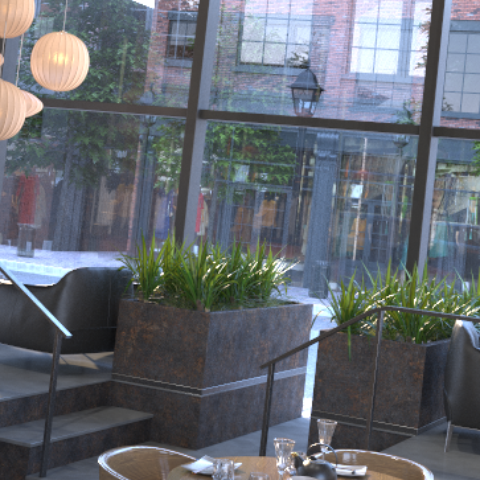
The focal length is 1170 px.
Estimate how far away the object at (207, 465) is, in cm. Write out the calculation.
Edges: (180, 466), (242, 466)
Physical size ≈ 24.6 cm
Size in the image = 242 − 180 = 62 px
Depth = focal length × physical size / size in the image = 1170 × 24.6 / 62 = 464.2 cm
